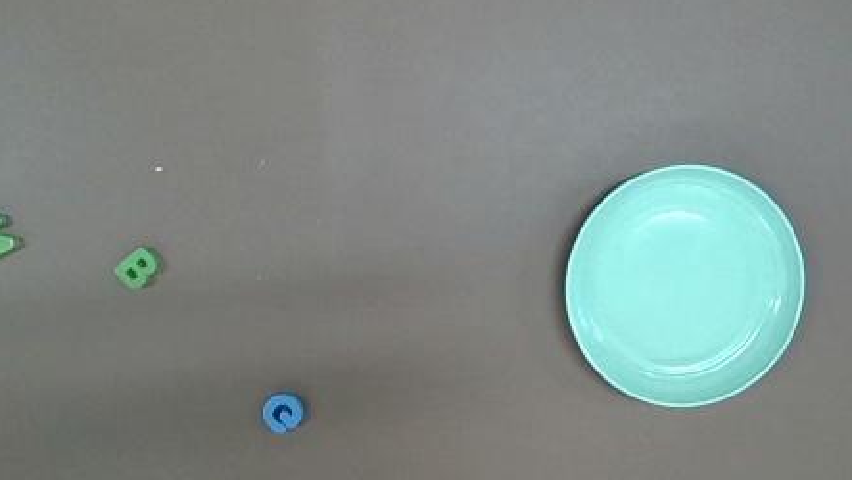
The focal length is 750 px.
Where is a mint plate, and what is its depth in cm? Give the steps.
Position in the image: (687, 285)
Endpoints: (685, 166), (685, 408)
Size in pixels = 408 - 166 = 242 px
Actual size ≈ 19.7 cm
Distance from the camera = focal length · actual size / size in pixels = 750 · 19.7 / 242 = 61.1 cm
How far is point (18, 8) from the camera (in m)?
0.575
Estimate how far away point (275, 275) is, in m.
0.603
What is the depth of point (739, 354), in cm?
62.3
